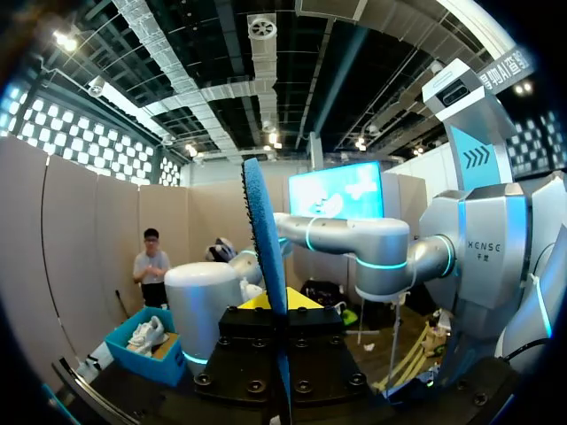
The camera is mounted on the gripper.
(1) Find the difference in distance from the camera, point <247, 139> versus point <435, 167>. (in m)
Solution: Approximately 4.41 meters
(2) What's the depth to point <327, 292>? (in m)
Solution: Approximately 1.70 meters
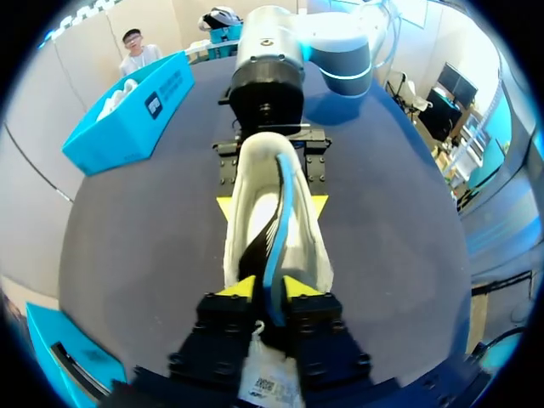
(3) Find the difference in distance from the camera, point <315, 102> versus point <191, 187>. (in m)
Solution: Approximately 0.09 meters
(4) What's the depth to the shoe at pixel <247, 213>? (in m)
Solution: Approximately 0.16 meters
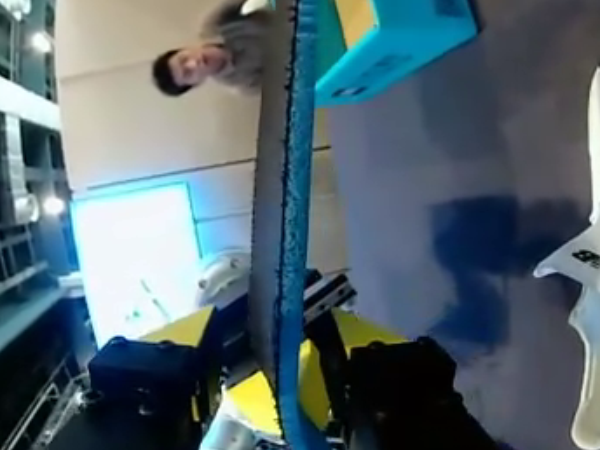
(5) Find the difference in distance from the camera, point <44, 119> versus point <445, 279>. (in m)
Solution: Approximately 4.04 meters
(6) What's the depth to point <114, 424>? (in m)
Solution: Approximately 0.07 meters
